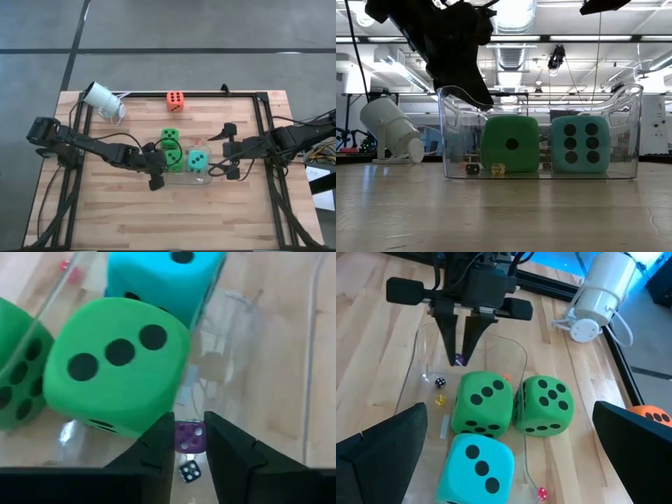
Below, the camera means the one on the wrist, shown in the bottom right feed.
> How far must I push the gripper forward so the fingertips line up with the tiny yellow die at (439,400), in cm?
Roughly 25.2 centimetres ahead of the tips.
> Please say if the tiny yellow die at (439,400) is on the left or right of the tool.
Left, judging by the image.
